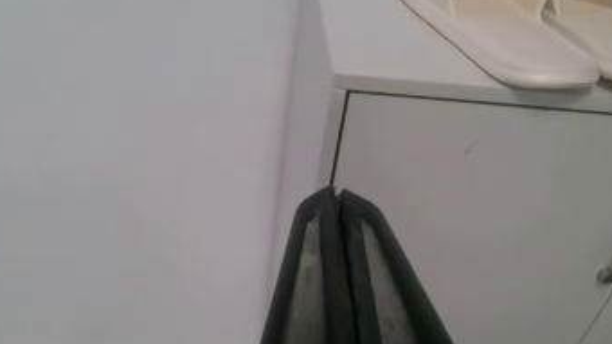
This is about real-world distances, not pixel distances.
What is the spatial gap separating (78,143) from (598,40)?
1.932 feet

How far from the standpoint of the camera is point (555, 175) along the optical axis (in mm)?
439

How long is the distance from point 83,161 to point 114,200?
0.070m

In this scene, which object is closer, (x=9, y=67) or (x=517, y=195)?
(x=517, y=195)

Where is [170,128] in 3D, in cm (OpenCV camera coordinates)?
(-17.3, -5.4, 73.5)

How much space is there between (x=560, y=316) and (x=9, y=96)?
0.656 metres

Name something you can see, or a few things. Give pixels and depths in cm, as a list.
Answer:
- cabinet (506, 245): 47.6 cm
- cream slippers (544, 13): 47.7 cm

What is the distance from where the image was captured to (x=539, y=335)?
548 mm

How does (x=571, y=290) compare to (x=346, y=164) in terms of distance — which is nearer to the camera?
(x=346, y=164)

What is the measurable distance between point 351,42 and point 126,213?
19.62 inches

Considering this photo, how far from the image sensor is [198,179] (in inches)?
30.63

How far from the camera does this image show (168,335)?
3.094 feet

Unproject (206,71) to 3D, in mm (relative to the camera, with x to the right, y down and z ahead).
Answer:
(-121, -118, 700)

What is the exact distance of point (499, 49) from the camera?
0.408m

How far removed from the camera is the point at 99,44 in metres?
0.676

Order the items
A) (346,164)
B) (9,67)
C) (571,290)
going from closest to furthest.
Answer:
(346,164), (571,290), (9,67)

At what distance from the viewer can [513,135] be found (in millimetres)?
416

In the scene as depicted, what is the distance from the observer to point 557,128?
0.416m
